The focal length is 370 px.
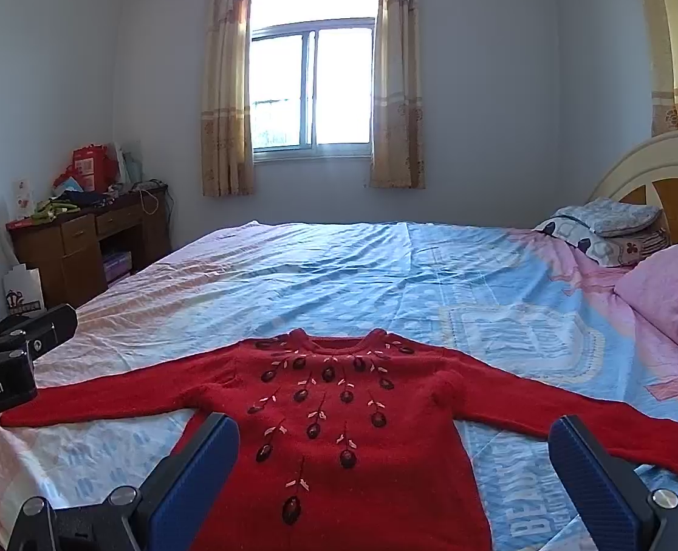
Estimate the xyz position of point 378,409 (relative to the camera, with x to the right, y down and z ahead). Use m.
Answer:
(0.048, 0.169, 0.452)

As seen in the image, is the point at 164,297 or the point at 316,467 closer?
the point at 316,467

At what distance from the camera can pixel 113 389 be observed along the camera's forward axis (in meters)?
0.50

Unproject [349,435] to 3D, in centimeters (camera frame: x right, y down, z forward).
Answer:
(0.9, 18.5, 40.7)

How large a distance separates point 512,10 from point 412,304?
2.37 meters

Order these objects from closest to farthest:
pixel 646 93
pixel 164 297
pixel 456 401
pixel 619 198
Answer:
pixel 456 401
pixel 164 297
pixel 646 93
pixel 619 198

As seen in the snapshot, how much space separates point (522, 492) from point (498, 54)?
8.243ft

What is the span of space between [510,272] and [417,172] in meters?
1.40

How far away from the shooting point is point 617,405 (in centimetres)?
38.6

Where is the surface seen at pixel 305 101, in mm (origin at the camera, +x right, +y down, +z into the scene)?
(-253, -1180, 2341)

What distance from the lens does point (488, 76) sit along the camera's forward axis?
6.662ft

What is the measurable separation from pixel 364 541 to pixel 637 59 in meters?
1.96

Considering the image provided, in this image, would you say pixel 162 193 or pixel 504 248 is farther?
pixel 162 193

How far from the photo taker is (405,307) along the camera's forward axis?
2.493ft

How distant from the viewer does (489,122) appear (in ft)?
6.94

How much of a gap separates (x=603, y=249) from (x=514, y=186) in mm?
1238

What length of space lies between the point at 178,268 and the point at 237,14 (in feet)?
6.58

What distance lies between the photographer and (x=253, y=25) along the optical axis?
7.211 ft

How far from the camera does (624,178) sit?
1261 millimetres

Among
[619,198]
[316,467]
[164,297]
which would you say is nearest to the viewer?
[316,467]

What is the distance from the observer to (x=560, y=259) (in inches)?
41.69

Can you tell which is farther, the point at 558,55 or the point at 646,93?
the point at 558,55

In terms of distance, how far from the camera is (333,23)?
2.13 metres
